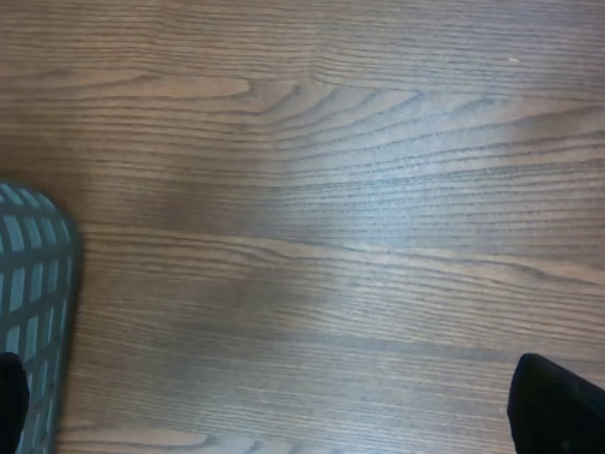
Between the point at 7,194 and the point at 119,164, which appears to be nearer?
the point at 7,194

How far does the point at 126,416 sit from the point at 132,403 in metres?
0.012

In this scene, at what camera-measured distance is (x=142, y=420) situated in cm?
36.6

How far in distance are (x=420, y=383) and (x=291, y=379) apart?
0.100 metres

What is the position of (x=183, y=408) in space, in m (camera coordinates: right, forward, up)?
(-0.097, 0.366, -0.146)

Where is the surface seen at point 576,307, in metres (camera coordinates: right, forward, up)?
(0.206, 0.367, -0.061)

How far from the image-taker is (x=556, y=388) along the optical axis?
8.3 cm

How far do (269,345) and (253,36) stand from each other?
243 millimetres

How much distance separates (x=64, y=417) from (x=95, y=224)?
0.164 meters

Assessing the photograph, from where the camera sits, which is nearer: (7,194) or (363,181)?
(7,194)

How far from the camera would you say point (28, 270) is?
0.257m

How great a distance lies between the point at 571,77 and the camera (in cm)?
35.9

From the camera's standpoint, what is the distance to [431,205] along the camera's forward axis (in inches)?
14.23

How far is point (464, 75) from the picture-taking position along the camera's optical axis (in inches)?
14.09

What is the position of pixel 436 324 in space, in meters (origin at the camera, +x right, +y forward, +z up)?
(0.102, 0.366, -0.075)

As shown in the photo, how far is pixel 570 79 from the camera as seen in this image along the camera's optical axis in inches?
14.15

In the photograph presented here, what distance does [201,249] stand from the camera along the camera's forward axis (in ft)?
1.181

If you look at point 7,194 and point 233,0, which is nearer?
point 7,194

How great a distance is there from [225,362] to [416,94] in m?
0.257

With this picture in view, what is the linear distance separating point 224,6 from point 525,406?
13.78 inches

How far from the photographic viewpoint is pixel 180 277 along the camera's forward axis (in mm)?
361
